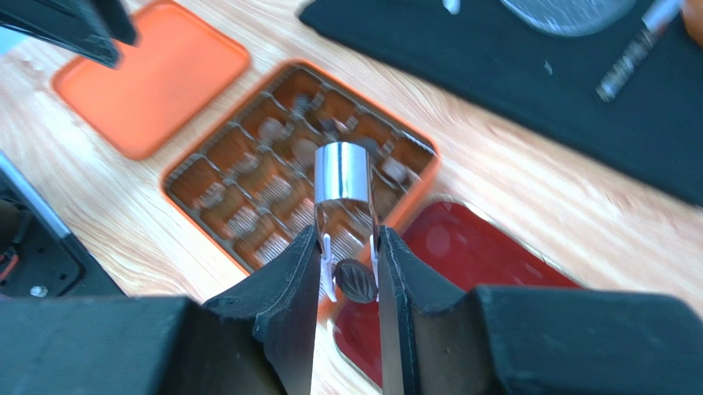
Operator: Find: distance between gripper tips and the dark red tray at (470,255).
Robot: My estimate: 20.2 centimeters.
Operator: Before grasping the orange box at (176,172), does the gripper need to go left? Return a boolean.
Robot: True
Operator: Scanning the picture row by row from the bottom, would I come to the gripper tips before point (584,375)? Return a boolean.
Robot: False.
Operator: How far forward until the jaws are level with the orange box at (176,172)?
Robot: Still 13.3 centimeters.
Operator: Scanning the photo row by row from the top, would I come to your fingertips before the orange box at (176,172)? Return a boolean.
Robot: False.
